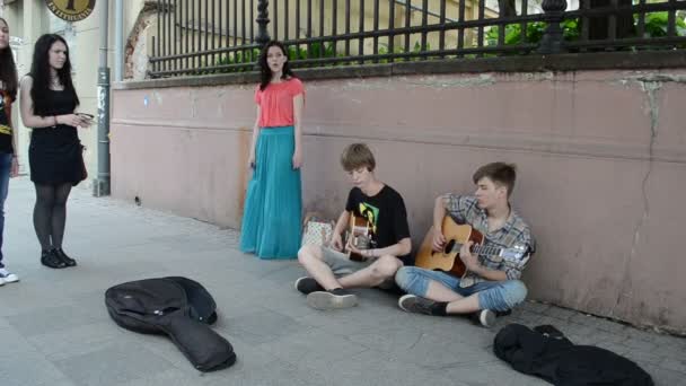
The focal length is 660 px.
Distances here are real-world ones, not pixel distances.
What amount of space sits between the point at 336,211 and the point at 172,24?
3.94 metres

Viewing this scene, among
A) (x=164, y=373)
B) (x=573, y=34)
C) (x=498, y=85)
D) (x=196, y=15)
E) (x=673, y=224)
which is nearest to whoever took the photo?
(x=164, y=373)

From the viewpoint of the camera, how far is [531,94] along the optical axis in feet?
14.2

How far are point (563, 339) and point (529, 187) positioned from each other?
1208 mm

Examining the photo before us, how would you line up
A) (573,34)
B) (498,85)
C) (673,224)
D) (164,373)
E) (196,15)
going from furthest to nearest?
(196,15)
(573,34)
(498,85)
(673,224)
(164,373)

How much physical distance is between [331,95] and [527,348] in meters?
3.14

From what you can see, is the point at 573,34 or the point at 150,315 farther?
the point at 573,34

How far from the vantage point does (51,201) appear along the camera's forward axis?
5004 mm

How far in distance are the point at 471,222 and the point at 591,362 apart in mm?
1324

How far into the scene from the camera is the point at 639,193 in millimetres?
3857

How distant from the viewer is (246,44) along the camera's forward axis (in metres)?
6.92

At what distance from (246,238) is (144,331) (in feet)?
7.35

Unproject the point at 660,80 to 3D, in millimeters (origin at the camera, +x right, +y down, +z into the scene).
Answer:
(1785, -631, 3725)

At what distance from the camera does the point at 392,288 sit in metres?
4.55

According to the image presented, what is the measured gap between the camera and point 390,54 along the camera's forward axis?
5344 millimetres

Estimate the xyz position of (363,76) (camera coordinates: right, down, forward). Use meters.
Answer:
(0.17, -0.96, 5.45)

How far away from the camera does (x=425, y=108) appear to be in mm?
4957

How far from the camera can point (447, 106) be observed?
4801 mm

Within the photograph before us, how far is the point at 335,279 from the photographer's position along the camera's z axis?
14.3ft

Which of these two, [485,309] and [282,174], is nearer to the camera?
[485,309]

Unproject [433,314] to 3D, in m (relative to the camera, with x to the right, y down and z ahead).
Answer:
(0.55, 0.74, 4.04)

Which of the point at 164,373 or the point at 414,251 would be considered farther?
the point at 414,251

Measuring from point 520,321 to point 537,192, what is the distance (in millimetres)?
848
